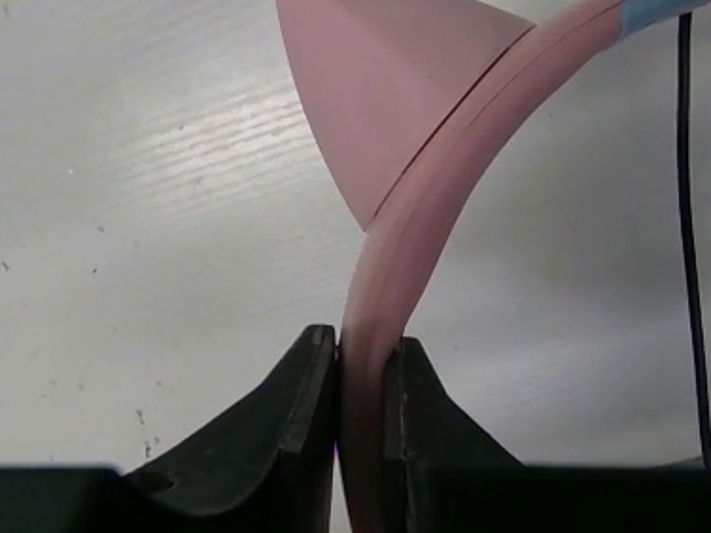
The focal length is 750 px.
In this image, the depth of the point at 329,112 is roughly 0.135 m.
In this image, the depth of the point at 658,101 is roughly 0.275 m.
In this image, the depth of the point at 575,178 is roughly 0.287 m.
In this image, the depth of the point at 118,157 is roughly 0.318 m.
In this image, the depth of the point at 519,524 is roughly 0.032 m.
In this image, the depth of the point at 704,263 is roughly 0.286 m.
